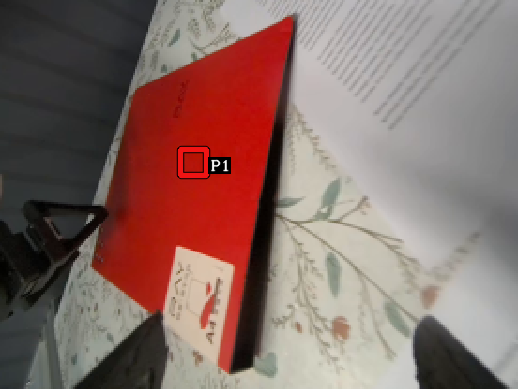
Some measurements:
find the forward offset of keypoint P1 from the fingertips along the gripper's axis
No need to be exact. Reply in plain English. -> 7 in ahead.
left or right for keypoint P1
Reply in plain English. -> Left!
